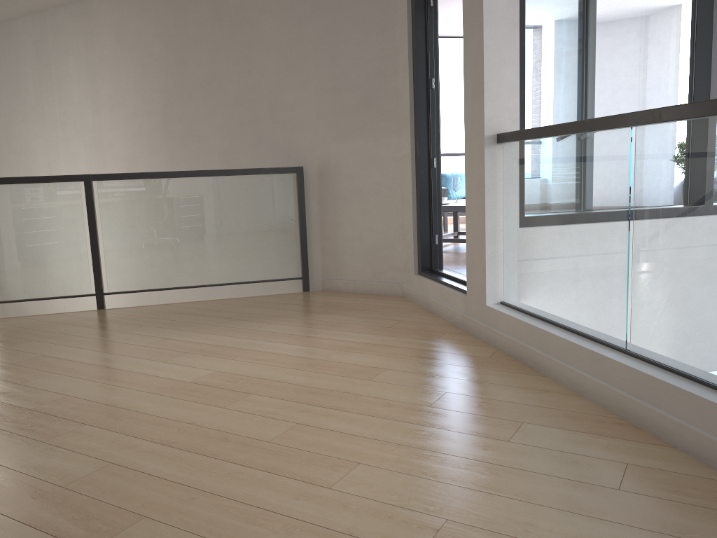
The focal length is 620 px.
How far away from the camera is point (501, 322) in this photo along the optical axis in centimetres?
317

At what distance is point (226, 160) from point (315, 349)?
263cm

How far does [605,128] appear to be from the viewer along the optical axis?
7.77 feet

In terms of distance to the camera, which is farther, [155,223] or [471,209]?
[155,223]

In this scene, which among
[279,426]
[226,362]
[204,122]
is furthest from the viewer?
[204,122]

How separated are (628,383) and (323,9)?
3.62 metres

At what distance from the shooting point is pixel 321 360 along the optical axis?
3.13 m

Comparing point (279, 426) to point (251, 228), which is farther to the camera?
point (251, 228)

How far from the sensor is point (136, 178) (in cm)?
459

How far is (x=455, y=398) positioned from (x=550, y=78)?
1934 millimetres

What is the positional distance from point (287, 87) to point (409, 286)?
1880 mm

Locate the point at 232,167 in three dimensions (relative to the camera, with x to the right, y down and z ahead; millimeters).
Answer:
(-1085, -874, 5361)

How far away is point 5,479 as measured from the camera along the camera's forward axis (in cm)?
198

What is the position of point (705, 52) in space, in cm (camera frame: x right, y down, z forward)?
(199, -124, 357)

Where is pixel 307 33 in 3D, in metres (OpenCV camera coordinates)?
(-0.40, -1.81, 4.79)

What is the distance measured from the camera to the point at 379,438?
85.6 inches

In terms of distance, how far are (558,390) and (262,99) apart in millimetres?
3537

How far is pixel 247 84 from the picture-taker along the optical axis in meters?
5.15

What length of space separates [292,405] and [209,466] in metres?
0.57

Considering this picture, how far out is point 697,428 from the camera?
1.93m

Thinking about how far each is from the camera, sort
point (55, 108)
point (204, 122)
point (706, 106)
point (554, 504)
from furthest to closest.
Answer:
point (55, 108) > point (204, 122) > point (706, 106) > point (554, 504)

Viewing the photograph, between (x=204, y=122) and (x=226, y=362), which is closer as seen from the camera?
(x=226, y=362)

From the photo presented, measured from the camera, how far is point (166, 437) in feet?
7.41
